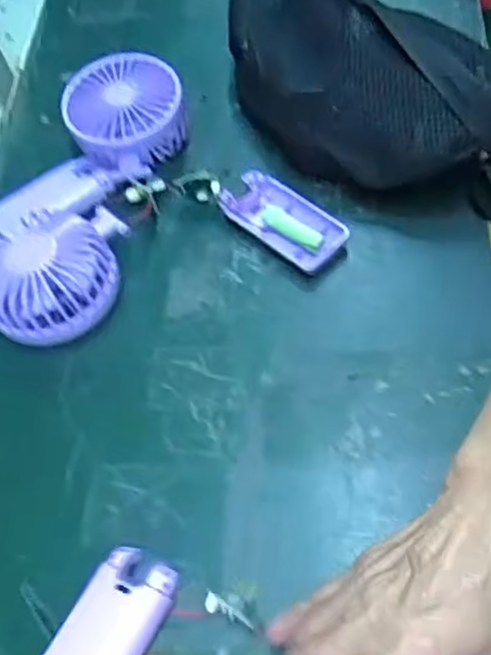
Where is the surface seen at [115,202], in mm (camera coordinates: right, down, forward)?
(-93, -92, 522)

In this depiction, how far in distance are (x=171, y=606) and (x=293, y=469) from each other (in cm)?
9.9

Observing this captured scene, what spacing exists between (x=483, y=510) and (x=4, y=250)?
33.6 cm

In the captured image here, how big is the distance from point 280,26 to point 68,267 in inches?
10.78

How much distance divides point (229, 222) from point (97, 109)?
5.09 inches

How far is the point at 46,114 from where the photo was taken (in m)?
0.597

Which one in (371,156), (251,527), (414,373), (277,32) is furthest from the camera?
(277,32)

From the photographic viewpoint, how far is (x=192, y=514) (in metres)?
0.388

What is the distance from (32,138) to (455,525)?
0.478 metres

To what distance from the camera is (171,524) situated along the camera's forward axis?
15.23 inches

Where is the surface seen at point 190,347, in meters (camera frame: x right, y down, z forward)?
(-0.034, 0.014, 0.451)

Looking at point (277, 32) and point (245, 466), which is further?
point (277, 32)

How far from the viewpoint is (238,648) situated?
347mm

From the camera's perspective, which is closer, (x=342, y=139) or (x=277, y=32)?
(x=342, y=139)

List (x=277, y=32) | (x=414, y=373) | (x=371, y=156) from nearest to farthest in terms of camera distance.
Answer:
(x=414, y=373), (x=371, y=156), (x=277, y=32)

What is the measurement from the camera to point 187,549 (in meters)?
0.375

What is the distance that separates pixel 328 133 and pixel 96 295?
197 millimetres

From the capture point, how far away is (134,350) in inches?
18.11

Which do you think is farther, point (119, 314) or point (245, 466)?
point (119, 314)

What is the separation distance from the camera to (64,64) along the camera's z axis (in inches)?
25.14

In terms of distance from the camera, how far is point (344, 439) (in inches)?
15.65

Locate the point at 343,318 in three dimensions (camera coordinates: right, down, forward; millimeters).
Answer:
(68, -6, 451)

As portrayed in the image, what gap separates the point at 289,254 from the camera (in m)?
0.464
